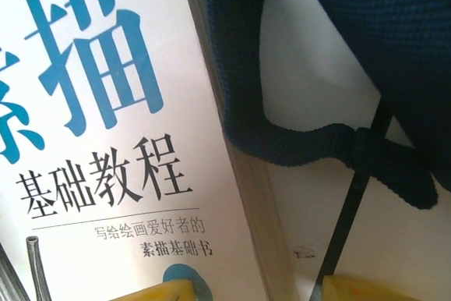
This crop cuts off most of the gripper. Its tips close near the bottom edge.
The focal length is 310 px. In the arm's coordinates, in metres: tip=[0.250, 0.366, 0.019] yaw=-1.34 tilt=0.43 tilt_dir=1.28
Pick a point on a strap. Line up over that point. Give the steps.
Strap: at (234, 8)
Going straight down, the gripper lands at: (255, 293)
Offset right in the image ≈ 0.001 m
Offset up in the image ≈ 0.076 m
Image right, in the arm's axes = (cos(yaw), sin(yaw)) = (cos(-1.34), sin(-1.34)) = (0.229, -0.973)
Image up, in the arm's axes = (-sin(yaw), cos(yaw)) = (0.973, 0.229)
Move = offset right × image right + offset up × image up = 0.001 × (0.229, -0.973) + 0.076 × (0.973, 0.229) = (0.074, 0.016) m
New position = tip + move = (0.250, 0.366) + (0.074, 0.016) = (0.324, 0.382) m
Distance to move = √(0.074² + 0.016²) = 0.076 m
Lined up already (within 0.02 m)? 0.076 ≥ 0.02, so no
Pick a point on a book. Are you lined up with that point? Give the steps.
Book: at (132, 189)
Going straight down, the gripper lands at: (255, 293)
Offset right in the image ≈ -0.033 m
Offset up in the image ≈ 0.033 m
Image right, in the arm's axes = (cos(yaw), sin(yaw)) = (cos(-1.34), sin(-1.34)) = (0.229, -0.973)
Image up, in the arm's axes = (-sin(yaw), cos(yaw)) = (0.973, 0.229)
Move = offset right × image right + offset up × image up = -0.033 × (0.229, -0.973) + 0.033 × (0.973, 0.229) = (0.025, 0.040) m
New position = tip + move = (0.250, 0.366) + (0.025, 0.040) = (0.275, 0.406) m
Distance to move = √(0.025² + 0.040²) = 0.047 m
Lined up (within 0.02 m)? 0.047 ≥ 0.02, so no
